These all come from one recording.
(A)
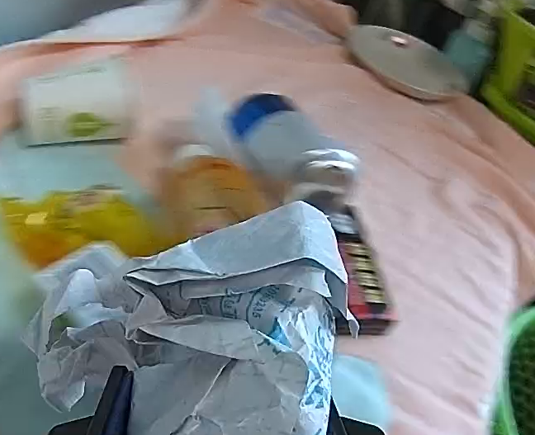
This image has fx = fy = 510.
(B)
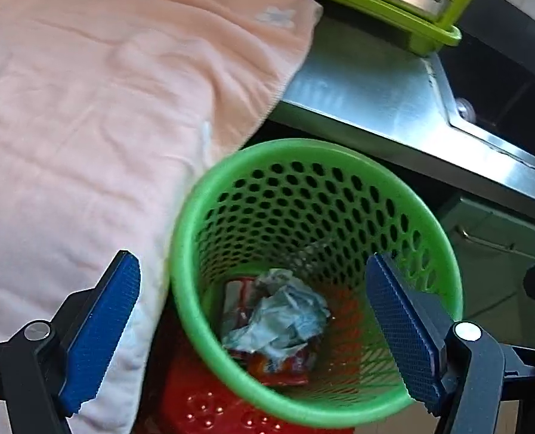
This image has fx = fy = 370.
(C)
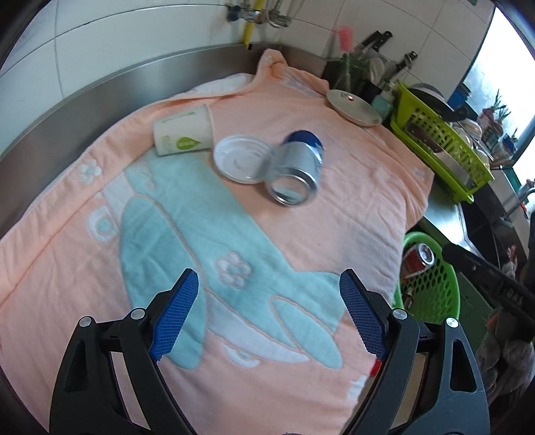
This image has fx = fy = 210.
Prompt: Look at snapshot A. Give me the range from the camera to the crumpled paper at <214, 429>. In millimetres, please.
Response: The depth is 85 millimeters.

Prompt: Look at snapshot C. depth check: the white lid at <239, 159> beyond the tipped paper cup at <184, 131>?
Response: Yes.

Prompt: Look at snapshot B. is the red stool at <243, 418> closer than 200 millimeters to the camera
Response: No.

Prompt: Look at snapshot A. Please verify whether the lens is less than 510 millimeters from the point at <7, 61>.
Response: Yes.

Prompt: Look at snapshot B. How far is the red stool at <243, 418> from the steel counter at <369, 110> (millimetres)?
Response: Just about 418 millimeters.

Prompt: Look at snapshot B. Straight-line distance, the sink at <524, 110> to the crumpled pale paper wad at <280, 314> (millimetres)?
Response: 788 millimeters

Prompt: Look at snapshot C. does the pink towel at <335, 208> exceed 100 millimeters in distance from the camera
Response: Yes.

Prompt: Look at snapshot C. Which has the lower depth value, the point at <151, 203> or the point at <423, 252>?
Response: The point at <151, 203> is nearer.

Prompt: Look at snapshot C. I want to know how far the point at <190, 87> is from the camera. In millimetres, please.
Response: I'd estimate 347 millimeters.

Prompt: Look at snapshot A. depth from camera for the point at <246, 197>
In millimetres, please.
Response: I'd say 296 millimeters.

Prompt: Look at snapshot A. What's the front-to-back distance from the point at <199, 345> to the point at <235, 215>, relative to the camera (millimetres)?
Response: It's 187 millimeters deeper.

